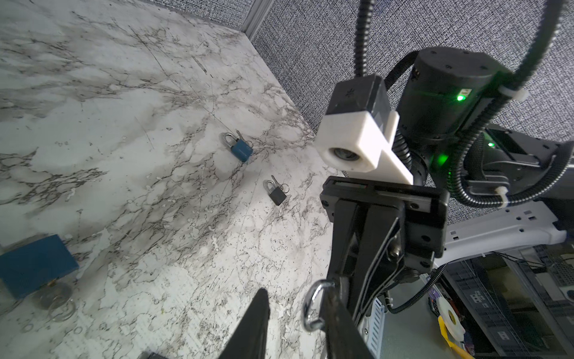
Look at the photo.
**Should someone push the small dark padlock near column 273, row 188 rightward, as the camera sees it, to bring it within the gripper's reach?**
yes

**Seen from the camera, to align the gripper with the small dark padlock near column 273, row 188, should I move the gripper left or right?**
left

